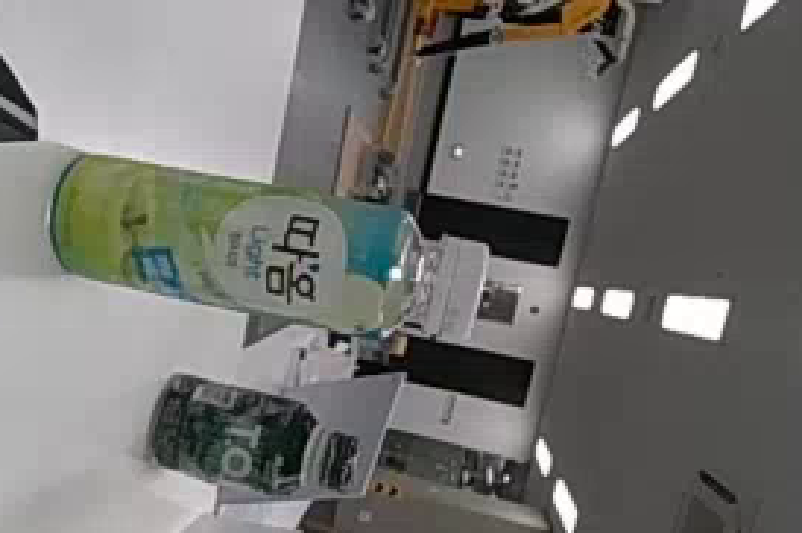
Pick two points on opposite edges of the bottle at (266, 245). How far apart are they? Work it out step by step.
Actual span ≈ 4.9 cm
Opposite edges: (254, 312), (278, 188)
Apparent span = √((278 - 254)² + (312 - 188)²) = 126 px
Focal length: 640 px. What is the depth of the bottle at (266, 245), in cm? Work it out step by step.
Distance from the camera = focal length × actual span / apparent span = 640 × 4.9 / 126 = 24.9 cm
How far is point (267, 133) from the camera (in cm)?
50.8
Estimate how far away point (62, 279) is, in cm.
28.5
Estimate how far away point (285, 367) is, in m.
1.21
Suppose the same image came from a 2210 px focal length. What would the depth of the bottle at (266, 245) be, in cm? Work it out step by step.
Distance from the camera = focal length × actual span / apparent span = 2210 × 4.9 / 126 = 85.9 cm
